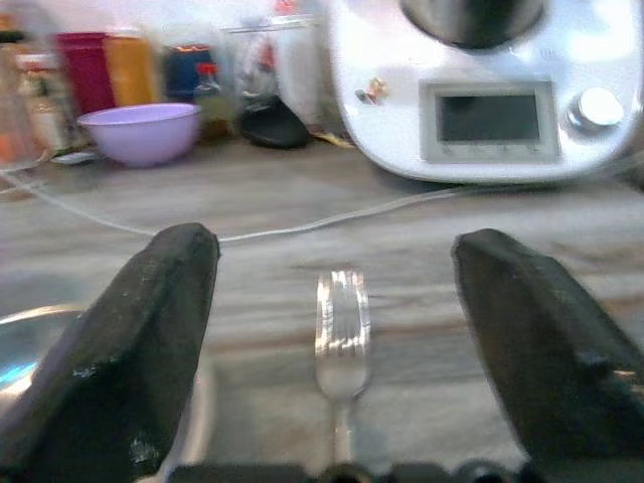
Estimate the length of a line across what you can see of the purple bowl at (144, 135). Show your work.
Actual size ≈ 12.1 cm
Edge pixels: (93, 140), (197, 130)
Size in pixels = √((197 − 93)² + (140 − 130)²) = 104 px
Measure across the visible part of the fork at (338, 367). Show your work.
Actual size ≈ 2.4 cm
Edge pixels: (315, 367), (367, 367)
Size in pixels = 367 − 315 = 52 px
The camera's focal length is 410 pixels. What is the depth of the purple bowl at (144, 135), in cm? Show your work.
Distance = focal length × actual size ÷ size in pixels = 410 × 12.1 ÷ 104 = 47.7 cm
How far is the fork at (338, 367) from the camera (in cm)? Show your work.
Distance = focal length × actual size ÷ size in pixels = 410 × 2.4 ÷ 52 = 18.9 cm
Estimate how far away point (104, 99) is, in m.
0.583
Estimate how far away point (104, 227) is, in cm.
34.6
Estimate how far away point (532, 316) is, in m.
0.069
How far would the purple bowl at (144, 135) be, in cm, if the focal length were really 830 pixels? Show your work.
Distance = focal length × actual size ÷ size in pixels = 830 × 12.1 ÷ 104 = 96.6 cm
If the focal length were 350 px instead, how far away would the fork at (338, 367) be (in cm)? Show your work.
Distance = focal length × actual size ÷ size in pixels = 350 × 2.4 ÷ 52 = 16.2 cm
